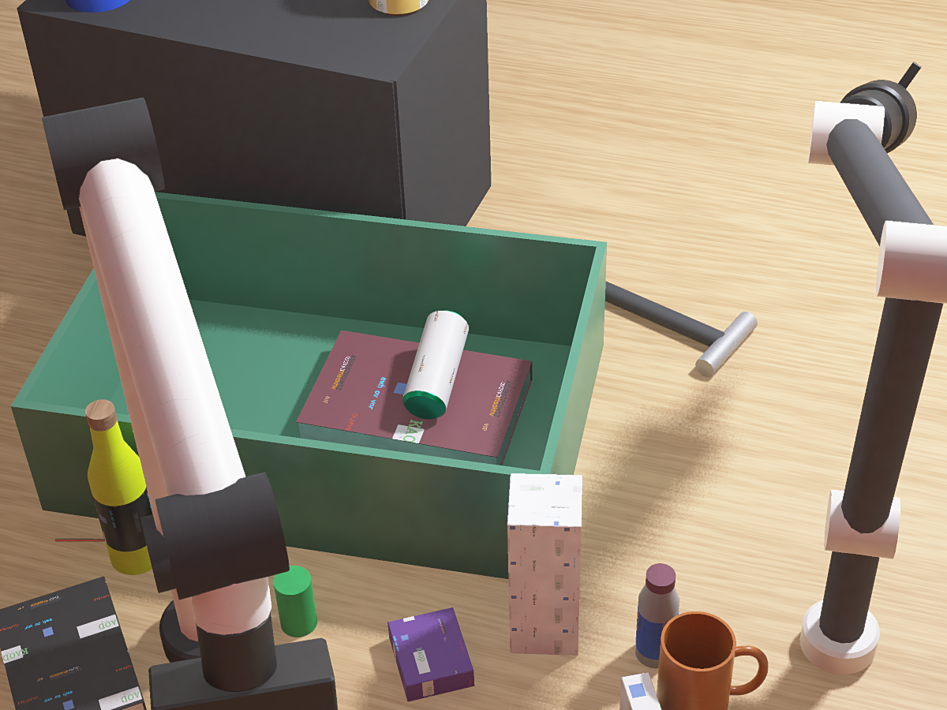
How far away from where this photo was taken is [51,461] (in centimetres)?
184.8

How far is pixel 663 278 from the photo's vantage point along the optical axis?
2189 millimetres

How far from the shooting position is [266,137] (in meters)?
2.042

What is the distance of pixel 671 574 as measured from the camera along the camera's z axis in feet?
5.415

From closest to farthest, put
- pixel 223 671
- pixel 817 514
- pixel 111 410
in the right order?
pixel 223 671 < pixel 111 410 < pixel 817 514

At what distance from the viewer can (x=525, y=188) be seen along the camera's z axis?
234.5 cm

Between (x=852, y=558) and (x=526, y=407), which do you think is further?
(x=526, y=407)

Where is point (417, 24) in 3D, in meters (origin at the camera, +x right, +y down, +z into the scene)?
(-0.069, -0.406, 2.006)

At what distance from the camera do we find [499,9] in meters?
2.710

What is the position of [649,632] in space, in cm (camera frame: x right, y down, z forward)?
(18.1, 28.6, 168.4)

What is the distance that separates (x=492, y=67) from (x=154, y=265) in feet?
4.460

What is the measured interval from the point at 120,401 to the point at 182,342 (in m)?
0.786

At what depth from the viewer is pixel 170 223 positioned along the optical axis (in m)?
2.096

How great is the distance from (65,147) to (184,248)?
0.785m

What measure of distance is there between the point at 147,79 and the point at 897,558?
1.077 m

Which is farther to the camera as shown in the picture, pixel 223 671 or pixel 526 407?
pixel 526 407

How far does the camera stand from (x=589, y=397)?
6.581 ft
